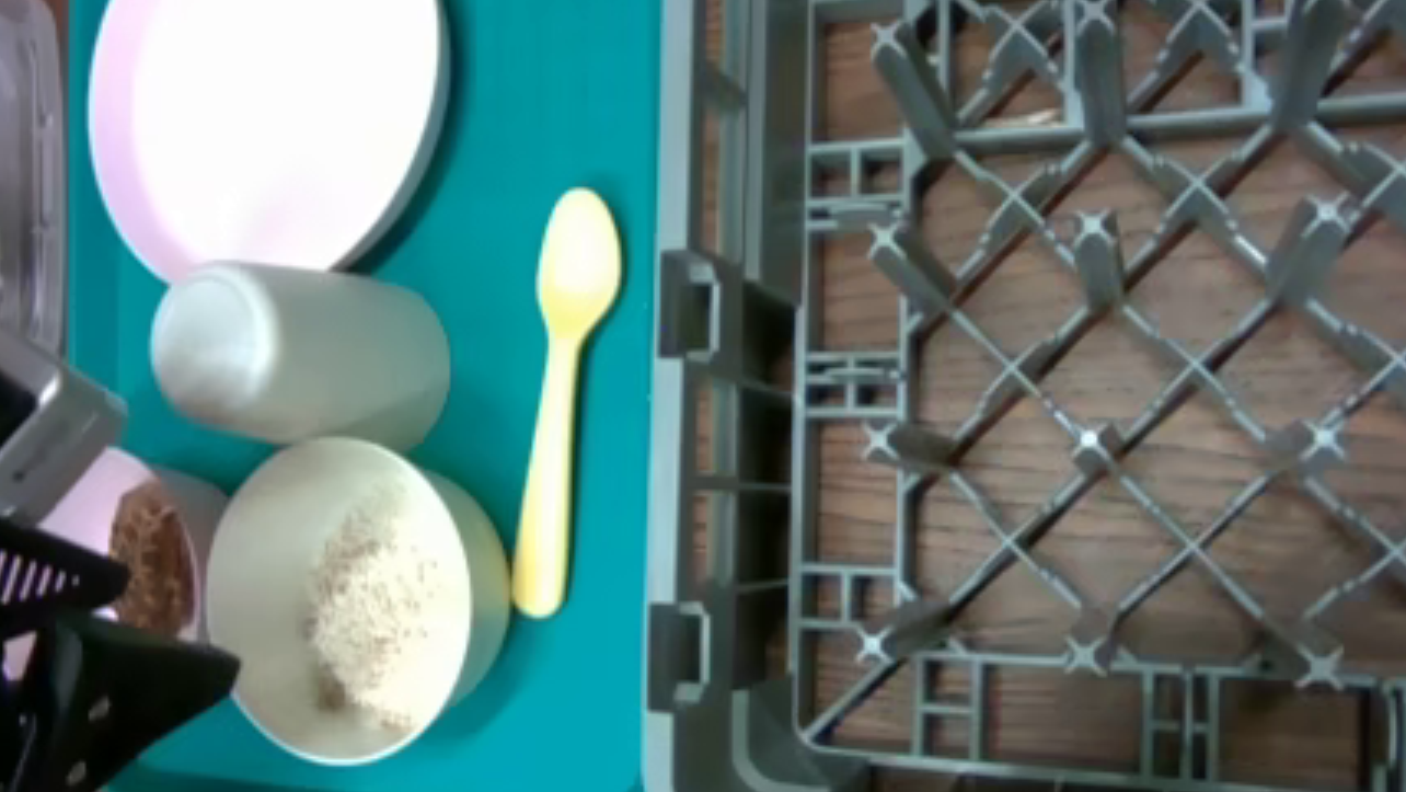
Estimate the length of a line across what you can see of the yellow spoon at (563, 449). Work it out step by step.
Physical size ≈ 15.7 cm
Edge pixels: (549, 611), (587, 192)
Size in the image = √((587 − 549)² + (611 − 192)²) = 421 px
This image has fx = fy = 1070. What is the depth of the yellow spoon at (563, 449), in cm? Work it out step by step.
Depth = focal length × physical size / size in the image = 1070 × 15.7 / 421 = 39.9 cm
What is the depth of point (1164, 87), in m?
0.337
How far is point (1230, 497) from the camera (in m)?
0.329
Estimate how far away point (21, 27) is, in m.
0.503
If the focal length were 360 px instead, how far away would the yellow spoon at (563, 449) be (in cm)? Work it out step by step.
Depth = focal length × physical size / size in the image = 360 × 15.7 / 421 = 13.4 cm
